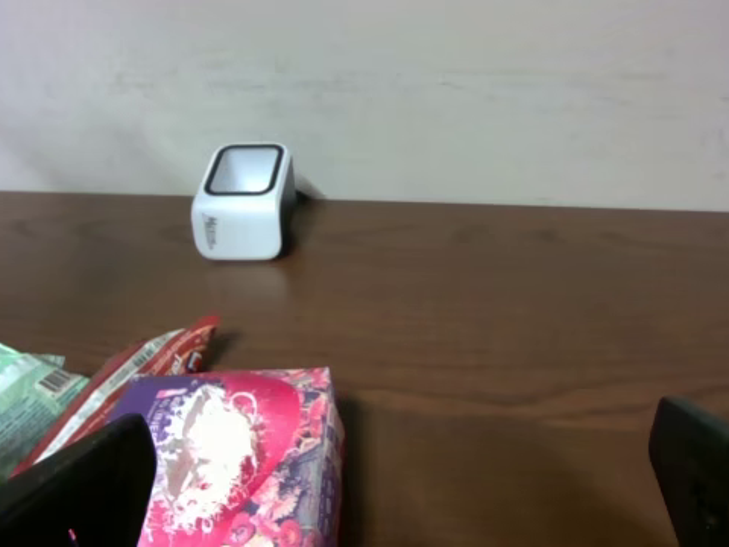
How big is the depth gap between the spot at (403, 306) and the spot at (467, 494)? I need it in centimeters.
about 15.5 cm
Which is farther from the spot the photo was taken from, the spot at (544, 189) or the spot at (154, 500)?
the spot at (544, 189)
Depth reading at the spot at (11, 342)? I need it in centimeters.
about 41.0 cm
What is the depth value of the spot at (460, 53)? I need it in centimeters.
about 51.6 cm
